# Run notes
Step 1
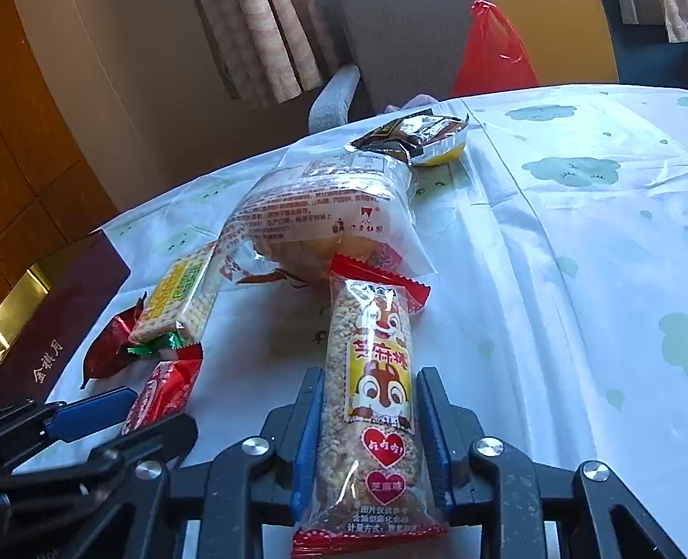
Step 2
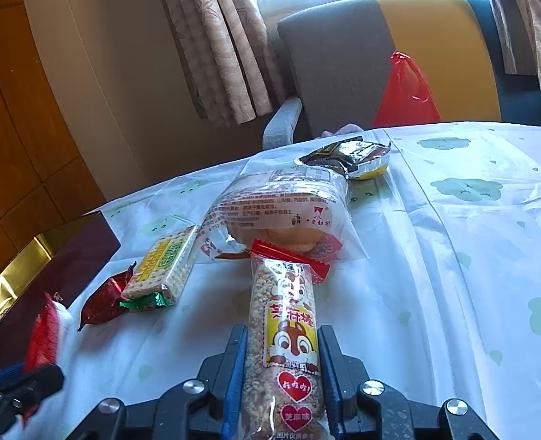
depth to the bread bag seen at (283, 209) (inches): 6.6
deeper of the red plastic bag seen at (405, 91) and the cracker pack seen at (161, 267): red plastic bag
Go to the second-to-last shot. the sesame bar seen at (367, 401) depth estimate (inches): 3.8
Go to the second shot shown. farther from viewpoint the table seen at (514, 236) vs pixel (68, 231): pixel (68, 231)
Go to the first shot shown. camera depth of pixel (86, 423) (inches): 5.5
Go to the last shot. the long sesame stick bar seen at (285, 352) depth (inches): 3.7
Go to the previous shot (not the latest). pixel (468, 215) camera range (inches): 7.5
